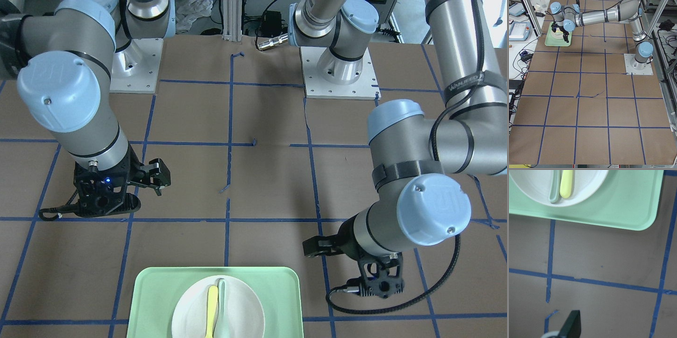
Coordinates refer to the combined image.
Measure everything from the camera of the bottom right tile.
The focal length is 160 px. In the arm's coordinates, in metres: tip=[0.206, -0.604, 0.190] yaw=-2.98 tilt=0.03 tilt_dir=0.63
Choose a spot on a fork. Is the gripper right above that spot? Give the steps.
Fork: pixel (567, 184)
Spot straight below the gripper: (625, 271)
Offset right in the image ≈ -0.105 m
Offset up in the image ≈ 0.174 m
Image right, in the arm's axes = (cos(yaw), sin(yaw)) = (cos(-2.98), sin(-2.98)) = (-0.987, -0.161)
Image up, in the arm's axes = (-sin(yaw), cos(yaw)) = (0.161, -0.987)
Move = offset right × image right + offset up × image up = -0.105 × (-0.987, -0.161) + 0.174 × (0.161, -0.987) = (0.132, -0.155) m
Goal = tip + move = (0.206, -0.604) + (0.132, -0.155) = (0.338, -0.759) m
Length of the move = √(0.132² + (-0.155)²) = 0.204 m
Lined up (within 0.02 m)? 0.204 ≥ 0.02, so no
